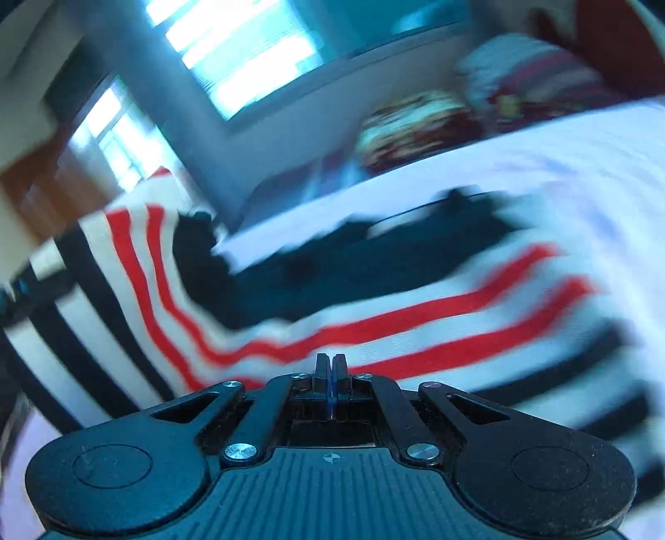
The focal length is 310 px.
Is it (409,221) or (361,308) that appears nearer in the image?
(361,308)

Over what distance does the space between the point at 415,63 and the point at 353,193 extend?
144.9cm

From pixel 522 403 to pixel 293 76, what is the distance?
1.916m

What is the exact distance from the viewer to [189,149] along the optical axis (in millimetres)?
1563

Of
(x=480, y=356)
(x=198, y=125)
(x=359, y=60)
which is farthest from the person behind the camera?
(x=198, y=125)

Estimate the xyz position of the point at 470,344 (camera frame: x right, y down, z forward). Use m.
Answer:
(0.072, 0.031, 0.151)

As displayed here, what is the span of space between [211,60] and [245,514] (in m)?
2.116

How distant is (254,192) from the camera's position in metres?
1.770

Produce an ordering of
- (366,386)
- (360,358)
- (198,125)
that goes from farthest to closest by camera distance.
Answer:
(198,125) > (360,358) > (366,386)

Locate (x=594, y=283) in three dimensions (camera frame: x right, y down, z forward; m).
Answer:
(0.146, -0.002, 0.128)

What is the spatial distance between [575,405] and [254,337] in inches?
8.93

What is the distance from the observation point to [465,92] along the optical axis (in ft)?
3.851

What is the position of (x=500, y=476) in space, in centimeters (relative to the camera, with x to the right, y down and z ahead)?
(3.2, 3.7, 4.5)

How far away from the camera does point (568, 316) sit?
12.6 cm

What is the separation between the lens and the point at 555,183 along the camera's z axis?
21.0cm

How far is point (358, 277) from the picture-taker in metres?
0.239

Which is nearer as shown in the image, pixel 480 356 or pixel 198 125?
pixel 480 356

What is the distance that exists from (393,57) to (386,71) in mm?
94

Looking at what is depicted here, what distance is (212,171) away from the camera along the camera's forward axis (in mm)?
1692

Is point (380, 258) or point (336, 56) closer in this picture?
point (380, 258)

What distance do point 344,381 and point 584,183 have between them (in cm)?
26.4

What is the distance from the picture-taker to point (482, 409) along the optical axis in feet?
0.224

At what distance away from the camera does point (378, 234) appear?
0.887ft
